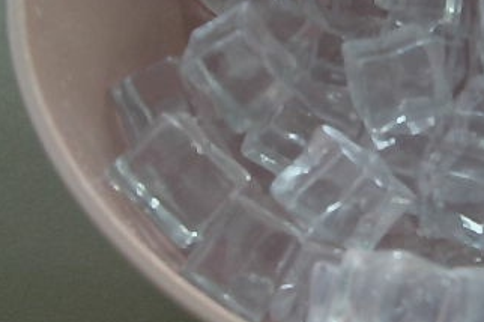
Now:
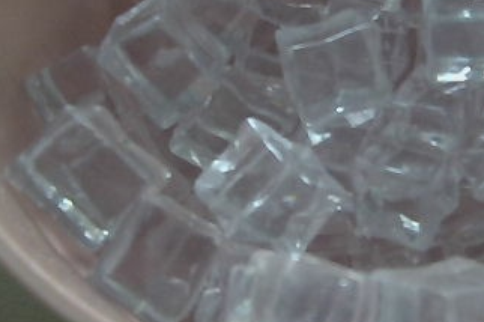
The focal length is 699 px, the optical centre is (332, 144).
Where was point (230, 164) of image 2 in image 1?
[304, 168]
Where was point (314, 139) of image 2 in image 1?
[380, 144]
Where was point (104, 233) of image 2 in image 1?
[191, 232]
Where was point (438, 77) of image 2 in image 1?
out of view
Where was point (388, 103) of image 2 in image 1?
[449, 111]
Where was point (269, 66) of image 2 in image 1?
[333, 76]
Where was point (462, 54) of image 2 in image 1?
out of view
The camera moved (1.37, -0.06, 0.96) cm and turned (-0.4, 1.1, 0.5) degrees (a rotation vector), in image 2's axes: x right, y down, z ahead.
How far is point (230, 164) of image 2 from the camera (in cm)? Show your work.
Match in image 1: (304, 168)
Lens distortion: small
Without the rotation = (304, 168) rotated by (0.4, -1.1, -0.5) degrees = (291, 163)
Shift in x = 291 − 230 = 61 px
Pixels from centre = 291 − 332 = -41 px
Depth = (focal length × move right − pixels from centre × move ahead) ÷ shift = (699 × 1.37 − (-41) × 0.96) ÷ 61 = (957.63 − (-39.36)) ÷ 61 = 996.99 ÷ 61 = 16.3 cm
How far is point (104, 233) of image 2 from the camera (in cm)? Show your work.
Match in image 1: (191, 232)
Lens distortion: small
Without the rotation = (191, 232) rotated by (0.4, -1.1, -0.5) degrees = (178, 229)
Shift in x = 178 − 104 = 74 px
Pixels from centre = 178 − 332 = -154 px
Depth = (focal length × move right − pixels from centre × move ahead) ÷ shift = (699 × 1.37 − (-154) × 0.96) ÷ 74 = (957.63 − (-147.84)) ÷ 74 = 1105.47 ÷ 74 = 14.9 cm
